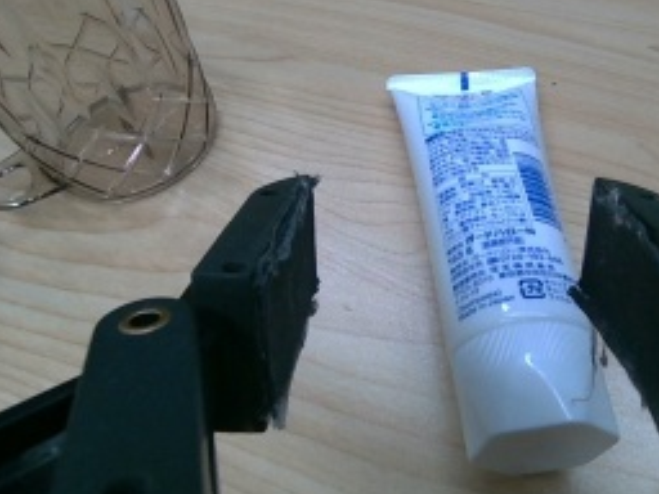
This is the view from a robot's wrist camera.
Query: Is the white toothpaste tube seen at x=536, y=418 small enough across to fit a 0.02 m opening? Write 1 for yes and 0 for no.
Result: 0
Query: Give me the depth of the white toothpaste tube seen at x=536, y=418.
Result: 125 mm
